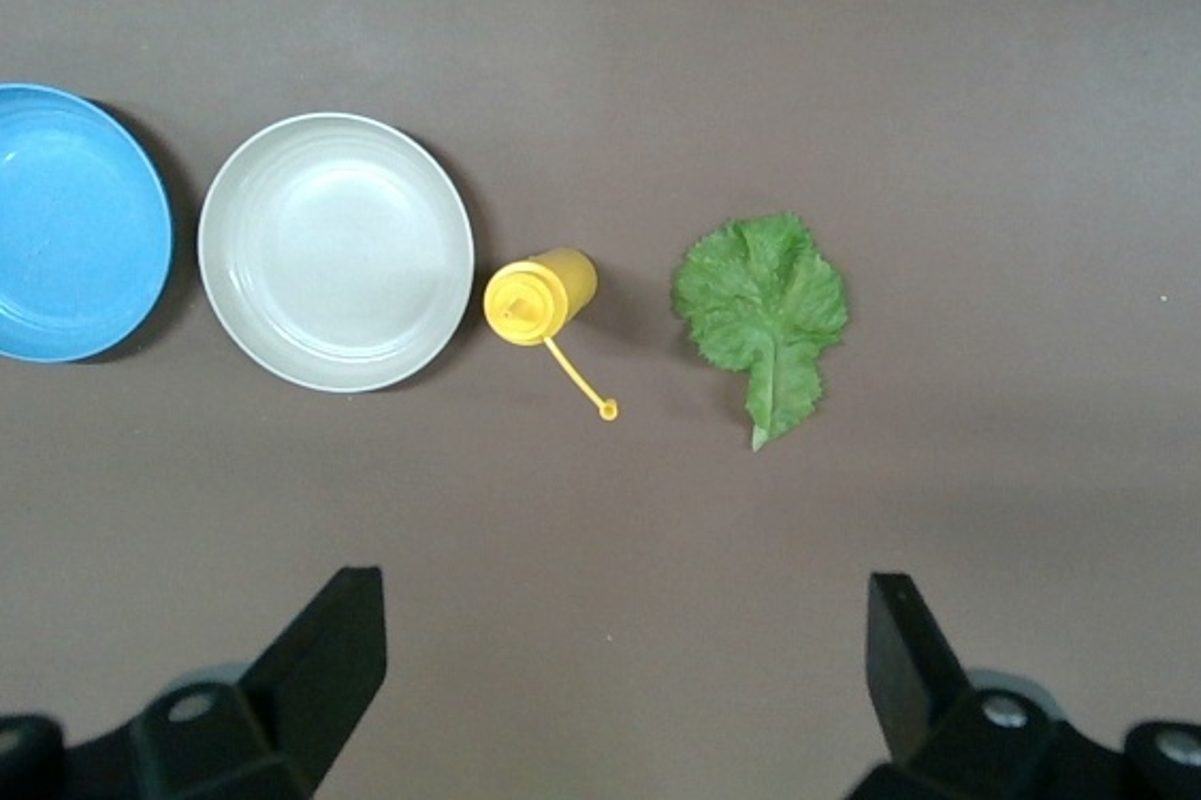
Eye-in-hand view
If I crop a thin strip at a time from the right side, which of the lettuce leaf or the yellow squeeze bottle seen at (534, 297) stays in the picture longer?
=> the yellow squeeze bottle
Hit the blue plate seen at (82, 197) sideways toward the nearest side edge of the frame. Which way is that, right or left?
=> left
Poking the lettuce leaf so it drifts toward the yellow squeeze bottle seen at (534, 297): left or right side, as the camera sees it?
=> right
